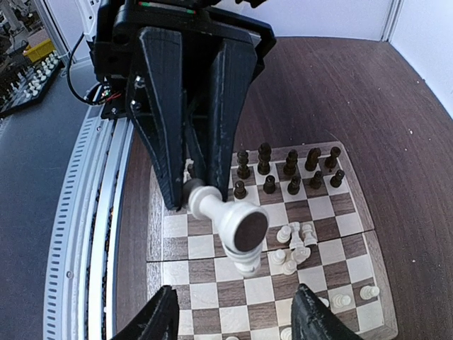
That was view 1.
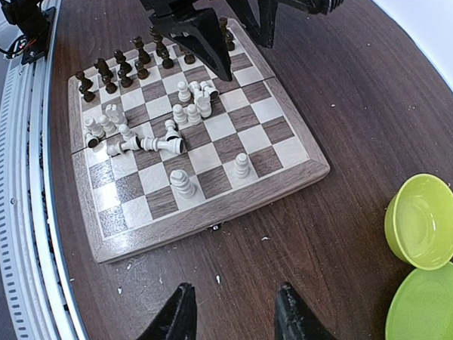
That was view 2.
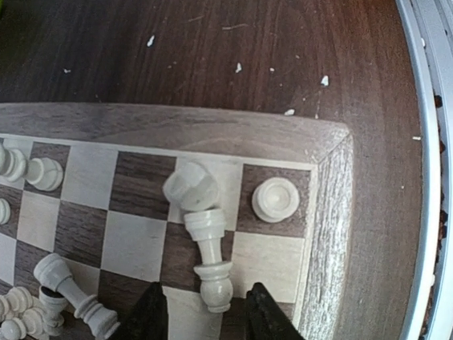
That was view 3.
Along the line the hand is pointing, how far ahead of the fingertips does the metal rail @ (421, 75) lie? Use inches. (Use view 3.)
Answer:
3.4
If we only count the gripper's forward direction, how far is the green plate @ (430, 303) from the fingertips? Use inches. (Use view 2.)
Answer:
2.7
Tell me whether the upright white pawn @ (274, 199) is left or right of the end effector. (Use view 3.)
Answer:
right
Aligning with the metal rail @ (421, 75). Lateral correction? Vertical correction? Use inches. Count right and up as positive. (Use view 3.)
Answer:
5.7, 3.1
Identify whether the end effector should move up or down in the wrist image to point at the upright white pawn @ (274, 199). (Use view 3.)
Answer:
up
